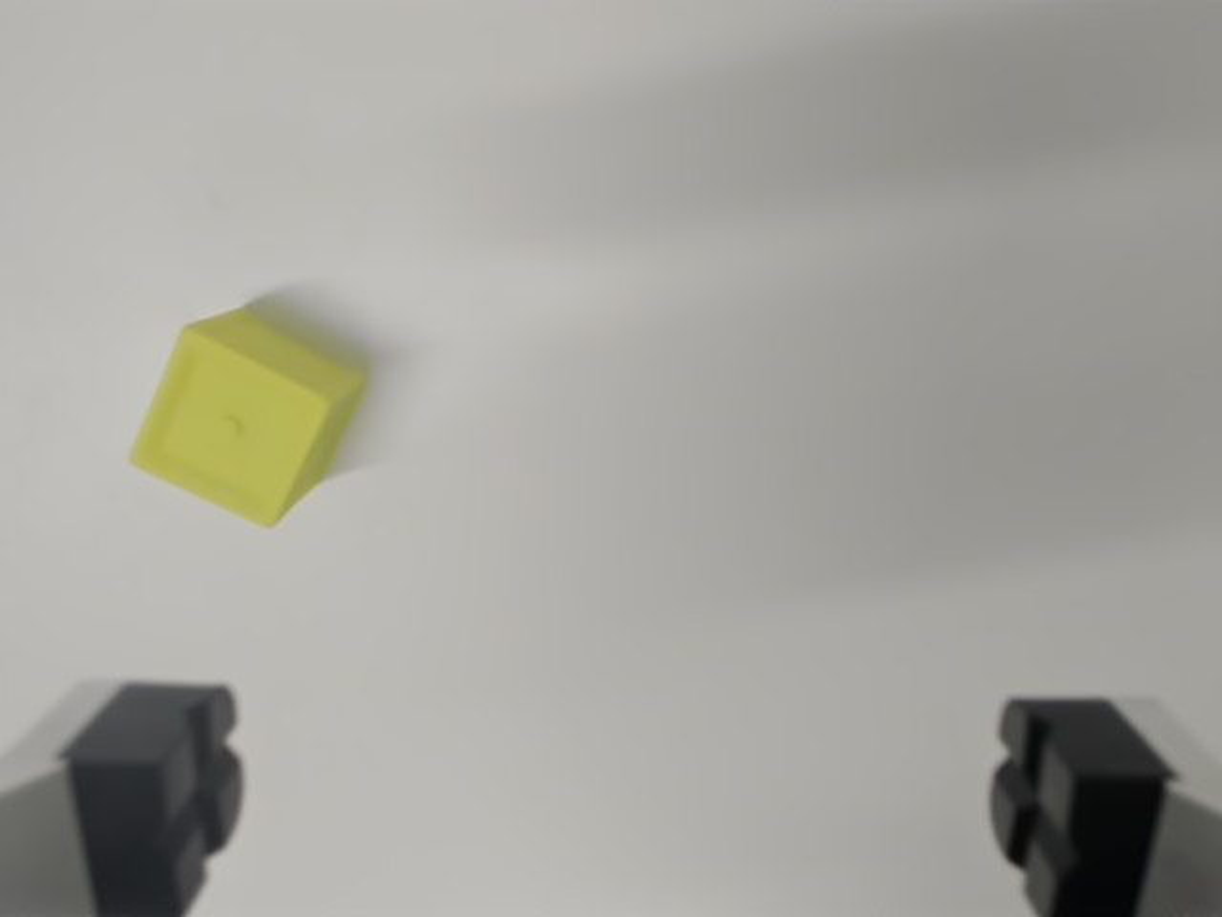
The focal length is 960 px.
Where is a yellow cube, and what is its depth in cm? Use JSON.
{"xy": [252, 409], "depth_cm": 33.7}
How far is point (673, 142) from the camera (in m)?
0.36
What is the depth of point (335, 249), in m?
0.37
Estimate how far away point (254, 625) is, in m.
0.42
